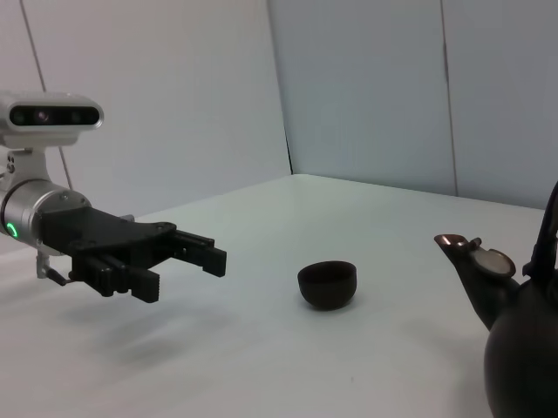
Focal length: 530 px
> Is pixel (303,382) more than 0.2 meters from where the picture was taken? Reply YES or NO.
YES
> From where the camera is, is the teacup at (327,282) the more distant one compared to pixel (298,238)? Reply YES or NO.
NO
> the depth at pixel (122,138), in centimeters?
approximately 84.7 centimeters
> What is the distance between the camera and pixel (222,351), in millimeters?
approximately 408 millimeters
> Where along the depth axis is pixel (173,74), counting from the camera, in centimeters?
approximately 87.5 centimeters
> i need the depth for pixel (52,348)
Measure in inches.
approximately 18.0 inches
